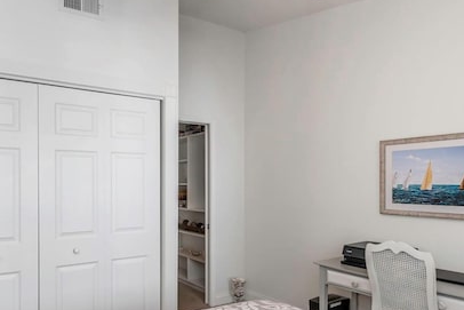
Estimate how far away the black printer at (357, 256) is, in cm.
293.0
